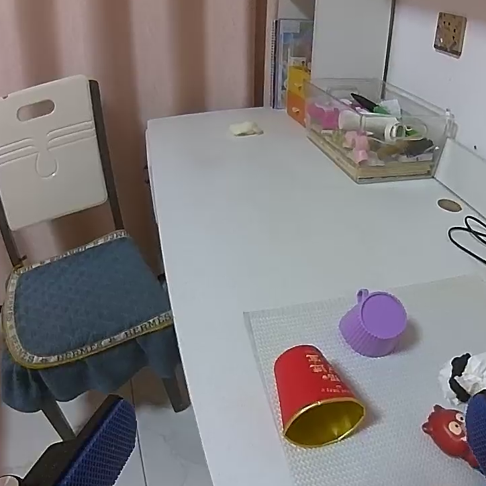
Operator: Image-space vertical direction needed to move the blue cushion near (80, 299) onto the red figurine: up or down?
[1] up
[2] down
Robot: 2
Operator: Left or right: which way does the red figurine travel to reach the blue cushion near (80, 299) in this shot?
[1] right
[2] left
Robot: 2
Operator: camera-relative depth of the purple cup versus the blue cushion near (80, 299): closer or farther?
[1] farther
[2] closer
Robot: 2
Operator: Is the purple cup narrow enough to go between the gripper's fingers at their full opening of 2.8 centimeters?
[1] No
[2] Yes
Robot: 1
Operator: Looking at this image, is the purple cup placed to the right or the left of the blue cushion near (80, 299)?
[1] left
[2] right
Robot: 2
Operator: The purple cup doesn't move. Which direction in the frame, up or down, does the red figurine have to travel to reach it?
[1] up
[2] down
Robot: 1
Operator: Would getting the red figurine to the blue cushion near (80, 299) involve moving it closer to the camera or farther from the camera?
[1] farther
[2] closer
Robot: 1
